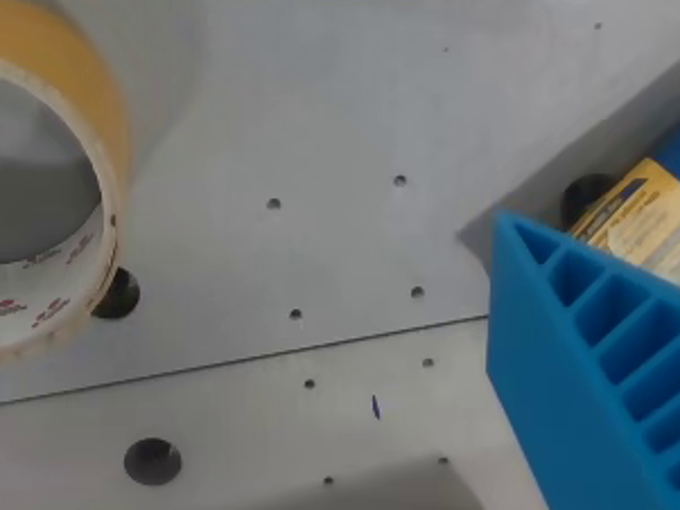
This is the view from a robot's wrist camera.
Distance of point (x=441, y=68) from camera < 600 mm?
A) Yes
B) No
A)
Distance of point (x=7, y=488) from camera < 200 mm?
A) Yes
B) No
B)
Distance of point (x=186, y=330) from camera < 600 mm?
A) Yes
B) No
A)
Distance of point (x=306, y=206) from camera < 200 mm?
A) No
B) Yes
A)
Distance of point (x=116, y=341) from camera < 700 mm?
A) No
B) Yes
B)
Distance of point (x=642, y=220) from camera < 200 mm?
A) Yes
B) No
B)
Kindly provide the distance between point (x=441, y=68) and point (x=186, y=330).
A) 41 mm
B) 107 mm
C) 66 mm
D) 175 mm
B)
